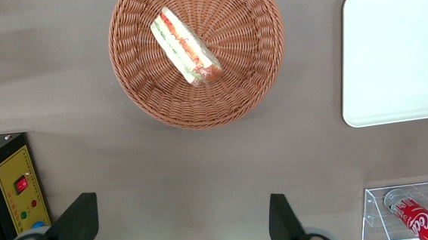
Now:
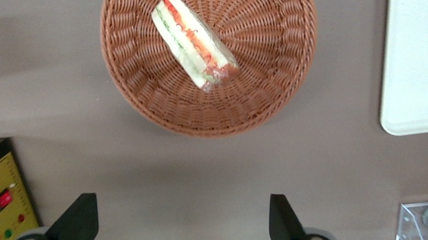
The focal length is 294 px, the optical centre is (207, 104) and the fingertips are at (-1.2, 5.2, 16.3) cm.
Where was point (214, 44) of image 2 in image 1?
[201, 50]
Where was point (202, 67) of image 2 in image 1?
[192, 67]
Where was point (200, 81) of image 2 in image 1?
[190, 78]
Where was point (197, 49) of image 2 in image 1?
[188, 53]
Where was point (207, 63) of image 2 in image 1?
[196, 64]
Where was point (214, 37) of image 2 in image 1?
[201, 44]
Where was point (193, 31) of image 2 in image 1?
[184, 39]
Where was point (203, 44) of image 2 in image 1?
[193, 49]
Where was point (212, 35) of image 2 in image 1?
[200, 42]
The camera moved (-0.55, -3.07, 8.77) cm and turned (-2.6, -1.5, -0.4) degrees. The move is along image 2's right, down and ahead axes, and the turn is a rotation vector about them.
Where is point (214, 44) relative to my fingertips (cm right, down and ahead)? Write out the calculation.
In image 1: (201, 50)
Lens distortion: small
Corrected for the turn = (201, 50) rotated by (2.6, 1.5, 0.4) degrees = (209, 36)
Disparity in y = 36 - 44 = -8 px, too small to triangulate
Depth by eye ≈ 34.9 cm
Right of the camera = (x - centre x) × depth / focal length = (214 - 207) × 34.9 / 294 = 0.8 cm
Down from the camera = (y - centre y) × depth / focal length = (44 - 104) × 34.9 / 294 = -7.1 cm
Offset = (right, down, depth) - fingertips = (0.8, -7.1, 34.9) - (-1.2, 5.2, 16.3) = (2.0, -12.3, 18.6) cm
Is that point where the fingertips would close? no
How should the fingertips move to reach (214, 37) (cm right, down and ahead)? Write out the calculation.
In image 1: (201, 44)
Lens distortion: small
Corrected for the turn = (201, 44) rotated by (2.6, 1.5, 0.4) degrees = (209, 30)
Disparity in y = 30 - 37 = -7 px, too small to triangulate
Depth by eye ≈ 36.5 cm
Right of the camera = (x - centre x) × depth / focal length = (214 - 207) × 36.5 / 294 = 0.9 cm
Down from the camera = (y - centre y) × depth / focal length = (37 - 104) × 36.5 / 294 = -8.3 cm
Offset = (right, down, depth) - fingertips = (0.9, -8.3, 36.5) - (-1.2, 5.2, 16.3) = (2.1, -13.5, 20.2) cm
Is that point where the fingertips would close? no
